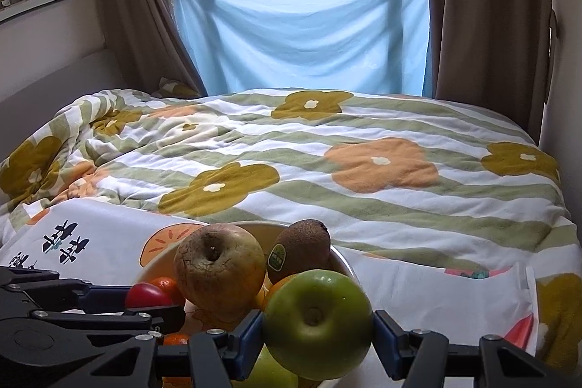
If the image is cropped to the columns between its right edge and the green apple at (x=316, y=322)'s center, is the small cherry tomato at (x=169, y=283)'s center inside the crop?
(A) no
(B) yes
(A)

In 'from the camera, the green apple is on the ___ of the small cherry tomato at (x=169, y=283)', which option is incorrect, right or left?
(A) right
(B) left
(B)

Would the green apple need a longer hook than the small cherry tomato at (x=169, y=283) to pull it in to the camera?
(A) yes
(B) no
(B)

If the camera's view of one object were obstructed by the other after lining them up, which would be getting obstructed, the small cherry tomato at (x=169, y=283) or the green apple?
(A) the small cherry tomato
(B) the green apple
(A)

